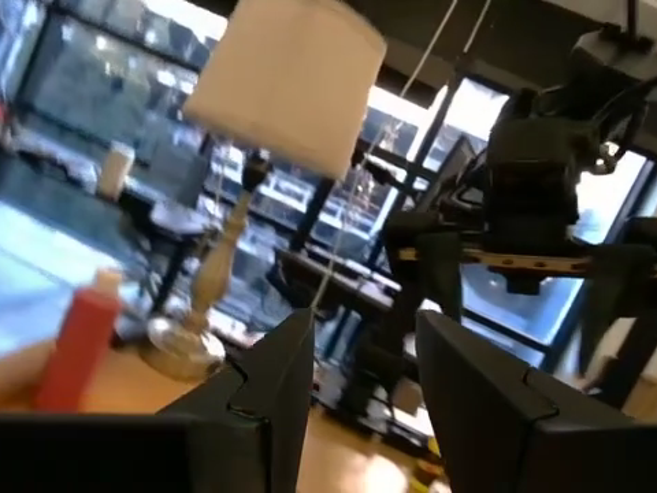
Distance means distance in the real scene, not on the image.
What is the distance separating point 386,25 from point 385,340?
316.9cm

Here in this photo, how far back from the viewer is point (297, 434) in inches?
3.24

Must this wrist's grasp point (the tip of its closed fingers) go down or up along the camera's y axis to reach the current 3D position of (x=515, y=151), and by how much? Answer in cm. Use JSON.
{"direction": "up", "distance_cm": 7.6}

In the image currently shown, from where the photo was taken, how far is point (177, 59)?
361.4 cm

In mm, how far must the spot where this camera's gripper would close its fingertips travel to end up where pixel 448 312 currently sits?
184

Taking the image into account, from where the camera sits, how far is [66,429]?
1.35 inches

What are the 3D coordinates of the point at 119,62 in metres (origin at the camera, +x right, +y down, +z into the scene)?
(-1.722, -1.516, 3.617)

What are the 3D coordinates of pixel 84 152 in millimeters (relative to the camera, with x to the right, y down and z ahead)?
(-2042, -782, 3658)

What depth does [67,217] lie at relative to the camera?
3643mm

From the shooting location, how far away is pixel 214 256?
0.677m

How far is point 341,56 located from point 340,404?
1.804 feet

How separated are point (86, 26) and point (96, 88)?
19.49 inches

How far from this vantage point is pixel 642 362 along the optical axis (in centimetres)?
69.1

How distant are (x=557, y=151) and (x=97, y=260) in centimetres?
375.7

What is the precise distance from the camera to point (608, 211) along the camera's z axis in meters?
3.452

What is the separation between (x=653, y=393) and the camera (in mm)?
3124

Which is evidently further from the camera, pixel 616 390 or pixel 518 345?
pixel 518 345

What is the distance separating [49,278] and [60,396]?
2.763 metres

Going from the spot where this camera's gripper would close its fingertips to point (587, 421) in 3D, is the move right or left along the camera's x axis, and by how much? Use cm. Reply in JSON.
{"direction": "right", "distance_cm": 2.5}

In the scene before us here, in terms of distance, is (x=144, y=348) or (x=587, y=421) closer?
(x=587, y=421)

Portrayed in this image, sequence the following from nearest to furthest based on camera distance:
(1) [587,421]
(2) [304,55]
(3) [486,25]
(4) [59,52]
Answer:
(1) [587,421], (2) [304,55], (3) [486,25], (4) [59,52]

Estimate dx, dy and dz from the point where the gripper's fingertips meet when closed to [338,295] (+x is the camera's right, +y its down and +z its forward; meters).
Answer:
(0.019, 0.117, 1.140)

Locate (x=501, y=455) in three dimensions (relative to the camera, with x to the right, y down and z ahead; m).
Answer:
(0.026, 0.031, 0.065)

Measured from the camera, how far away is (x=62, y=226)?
3648 millimetres

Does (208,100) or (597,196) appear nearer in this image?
(208,100)

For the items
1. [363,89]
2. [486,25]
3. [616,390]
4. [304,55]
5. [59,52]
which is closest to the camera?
[304,55]

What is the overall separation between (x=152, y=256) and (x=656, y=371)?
3.557 m
